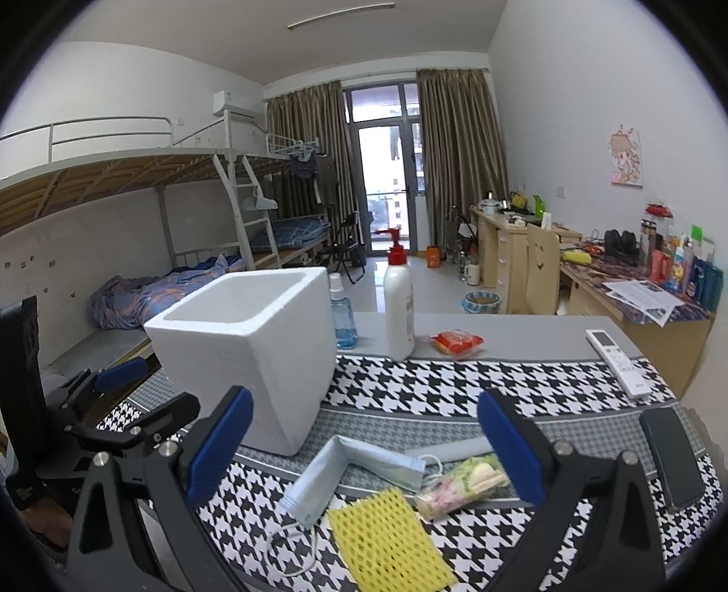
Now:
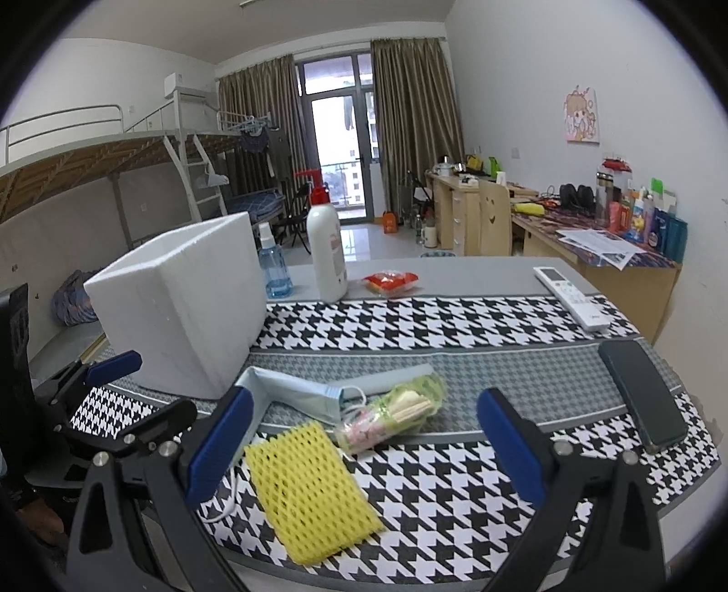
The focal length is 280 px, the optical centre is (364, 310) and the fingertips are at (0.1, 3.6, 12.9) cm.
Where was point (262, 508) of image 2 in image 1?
[344, 565]
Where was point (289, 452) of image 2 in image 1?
[373, 516]
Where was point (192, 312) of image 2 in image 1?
[277, 379]
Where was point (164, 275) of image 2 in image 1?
[253, 345]
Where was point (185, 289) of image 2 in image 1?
[271, 356]
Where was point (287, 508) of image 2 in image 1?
[372, 567]
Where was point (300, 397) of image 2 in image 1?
[386, 467]
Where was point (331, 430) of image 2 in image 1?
[410, 495]
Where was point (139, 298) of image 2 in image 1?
[220, 359]
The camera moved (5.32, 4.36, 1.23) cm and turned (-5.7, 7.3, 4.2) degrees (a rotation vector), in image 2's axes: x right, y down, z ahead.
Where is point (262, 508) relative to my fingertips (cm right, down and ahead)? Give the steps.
Match in image 1: (344, 565)
Lens distortion: too large to triangulate
Depth ~ 16.1 cm
Right of the camera ~ -7.7 cm
Down from the camera ~ 14.9 cm
Offset = (right, down, depth) - fingertips = (-7.7, 14.9, 16.1) - (0.1, 3.6, 12.9) = (-7.8, 11.3, 3.2) cm
If I closed now, would that point be between the fingertips? no
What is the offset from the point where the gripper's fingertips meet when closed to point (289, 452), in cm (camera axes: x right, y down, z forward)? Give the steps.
Match in image 1: (373, 516)
Lens distortion: too large to triangulate
Depth ~ 19.3 cm
Right of the camera ~ -5.9 cm
Down from the camera ~ 11.1 cm
Offset = (right, down, depth) - fingertips = (-5.9, 11.1, 19.3) - (0.1, 3.6, 12.9) = (-6.0, 7.5, 6.4) cm
If I closed now, would that point be between the fingertips? no
